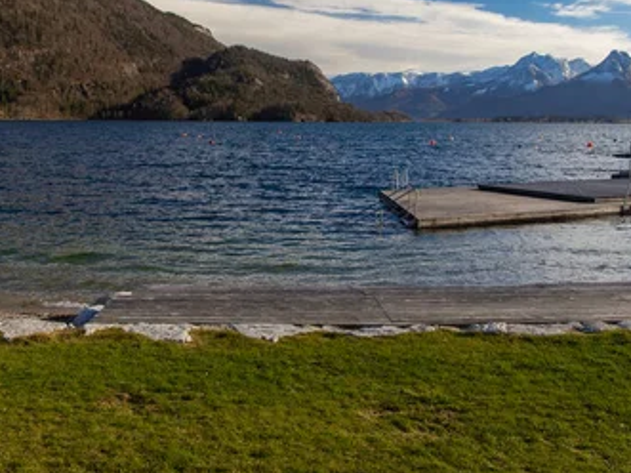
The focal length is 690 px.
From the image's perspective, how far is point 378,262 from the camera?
2605 cm

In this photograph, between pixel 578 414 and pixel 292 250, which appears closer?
pixel 578 414

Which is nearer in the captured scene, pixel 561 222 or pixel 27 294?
pixel 27 294

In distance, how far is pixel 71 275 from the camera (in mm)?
23928

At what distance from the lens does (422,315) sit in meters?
15.2

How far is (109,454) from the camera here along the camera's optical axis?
7981 millimetres

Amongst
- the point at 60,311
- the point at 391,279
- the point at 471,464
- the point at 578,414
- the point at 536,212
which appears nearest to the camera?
the point at 471,464

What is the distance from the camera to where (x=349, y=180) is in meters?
64.2

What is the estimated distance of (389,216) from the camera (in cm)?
3843

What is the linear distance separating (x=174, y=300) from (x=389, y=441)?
29.7 ft

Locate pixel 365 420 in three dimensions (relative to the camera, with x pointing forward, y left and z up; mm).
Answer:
(9212, -646, -2399)

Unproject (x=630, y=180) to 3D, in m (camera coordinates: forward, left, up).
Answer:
(48.22, -21.91, 3.95)

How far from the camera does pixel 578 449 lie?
8.36m

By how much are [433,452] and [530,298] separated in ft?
30.3

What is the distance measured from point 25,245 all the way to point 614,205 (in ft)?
100

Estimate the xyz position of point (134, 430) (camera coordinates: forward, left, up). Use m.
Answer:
(8.68, 2.25, -2.39)

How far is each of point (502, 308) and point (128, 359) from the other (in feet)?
27.7

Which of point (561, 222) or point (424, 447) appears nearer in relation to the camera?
point (424, 447)

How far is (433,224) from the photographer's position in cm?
3347

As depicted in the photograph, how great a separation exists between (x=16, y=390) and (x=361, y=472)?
5407mm

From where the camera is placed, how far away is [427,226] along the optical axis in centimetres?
3332

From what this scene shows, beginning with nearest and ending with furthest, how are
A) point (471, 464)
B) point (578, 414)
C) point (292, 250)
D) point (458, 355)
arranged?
point (471, 464) → point (578, 414) → point (458, 355) → point (292, 250)

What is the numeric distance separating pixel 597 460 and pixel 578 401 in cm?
190
